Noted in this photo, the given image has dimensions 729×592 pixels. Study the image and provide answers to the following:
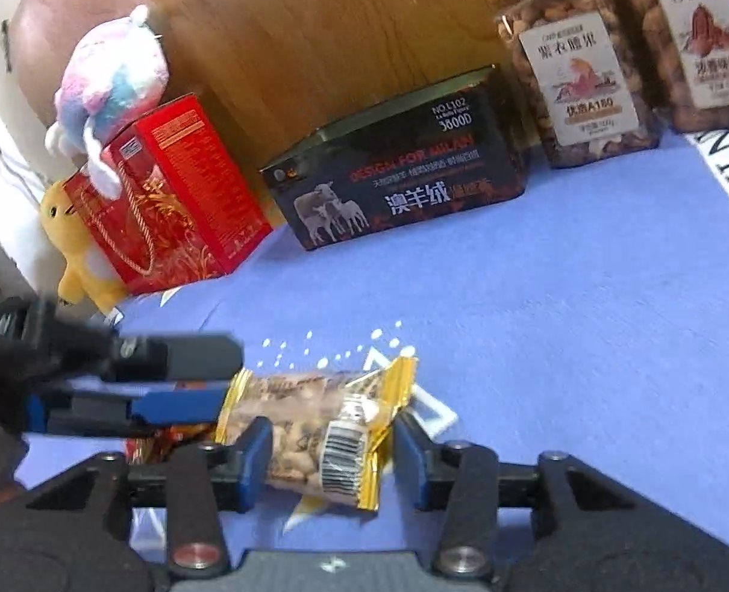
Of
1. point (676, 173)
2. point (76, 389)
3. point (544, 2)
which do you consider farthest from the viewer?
point (544, 2)

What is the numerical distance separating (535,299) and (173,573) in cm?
17.1

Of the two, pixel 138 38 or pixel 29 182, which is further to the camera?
pixel 29 182

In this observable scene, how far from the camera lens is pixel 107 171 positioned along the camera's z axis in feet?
1.285

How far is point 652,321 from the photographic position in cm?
13.8

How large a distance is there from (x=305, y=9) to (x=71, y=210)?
408mm

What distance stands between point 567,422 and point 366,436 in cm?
6.4

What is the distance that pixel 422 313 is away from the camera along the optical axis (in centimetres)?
21.8

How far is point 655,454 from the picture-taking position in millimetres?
101

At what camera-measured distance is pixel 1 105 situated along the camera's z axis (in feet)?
1.979

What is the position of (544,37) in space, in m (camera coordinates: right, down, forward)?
(0.125, -0.176, 0.250)

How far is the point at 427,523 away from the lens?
0.384ft

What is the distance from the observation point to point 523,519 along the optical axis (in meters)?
0.102

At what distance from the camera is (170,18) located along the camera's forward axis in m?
0.423

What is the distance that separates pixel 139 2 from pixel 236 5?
0.486 ft

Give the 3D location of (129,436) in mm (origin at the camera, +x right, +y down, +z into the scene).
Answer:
(-113, 68, 189)

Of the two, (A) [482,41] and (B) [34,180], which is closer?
(A) [482,41]
